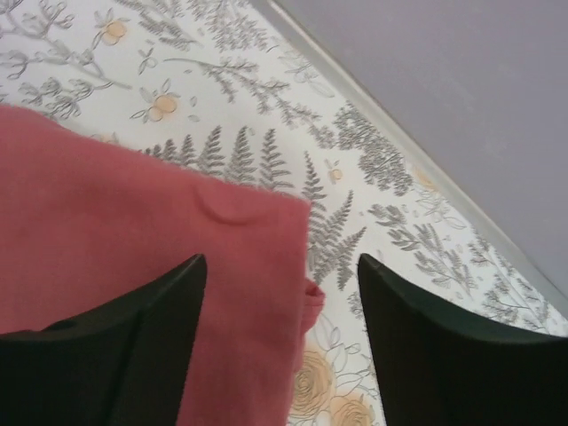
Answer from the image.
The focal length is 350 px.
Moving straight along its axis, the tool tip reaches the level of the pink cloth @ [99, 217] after 2.5 cm.
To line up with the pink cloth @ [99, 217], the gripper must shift left.
